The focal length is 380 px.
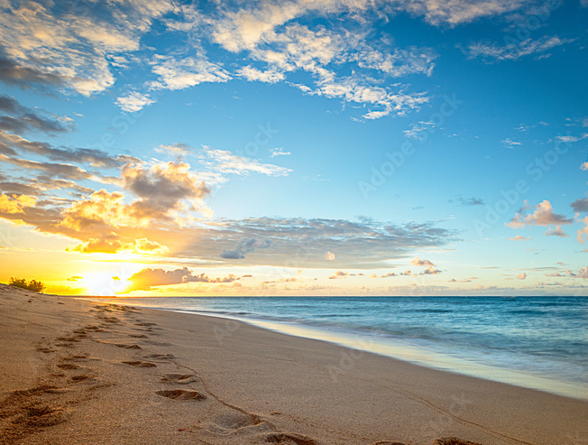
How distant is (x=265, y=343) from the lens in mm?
9457

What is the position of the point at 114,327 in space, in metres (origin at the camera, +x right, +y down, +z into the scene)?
(-4.30, 2.58, 9.33)

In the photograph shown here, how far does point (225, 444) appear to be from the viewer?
2.84m

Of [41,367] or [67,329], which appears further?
[67,329]

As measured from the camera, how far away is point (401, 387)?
213 inches

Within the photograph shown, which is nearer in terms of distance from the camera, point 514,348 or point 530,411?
point 530,411

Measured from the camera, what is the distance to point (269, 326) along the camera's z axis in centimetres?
1712

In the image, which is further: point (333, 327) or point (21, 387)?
point (333, 327)

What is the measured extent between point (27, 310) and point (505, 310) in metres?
33.5

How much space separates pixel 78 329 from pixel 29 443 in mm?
5966

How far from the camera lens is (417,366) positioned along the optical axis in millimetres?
7456

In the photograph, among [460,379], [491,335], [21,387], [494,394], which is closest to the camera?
[21,387]

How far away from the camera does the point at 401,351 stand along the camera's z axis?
32.9 feet

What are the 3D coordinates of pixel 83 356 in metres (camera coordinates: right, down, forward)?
(-2.88, 1.87, 5.33)

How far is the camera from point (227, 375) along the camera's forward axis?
17.2ft

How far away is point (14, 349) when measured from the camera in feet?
16.7

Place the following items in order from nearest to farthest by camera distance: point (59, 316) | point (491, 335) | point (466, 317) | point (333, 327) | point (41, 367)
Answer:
point (41, 367), point (59, 316), point (491, 335), point (333, 327), point (466, 317)

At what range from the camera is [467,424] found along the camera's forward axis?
390 centimetres

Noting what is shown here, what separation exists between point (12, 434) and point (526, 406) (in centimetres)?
548

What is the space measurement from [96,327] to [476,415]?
783 centimetres

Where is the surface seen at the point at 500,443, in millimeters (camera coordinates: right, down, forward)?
(1925, 2072, 3447)

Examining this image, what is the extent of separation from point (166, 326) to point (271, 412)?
8274mm

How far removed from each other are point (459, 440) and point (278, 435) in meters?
1.66
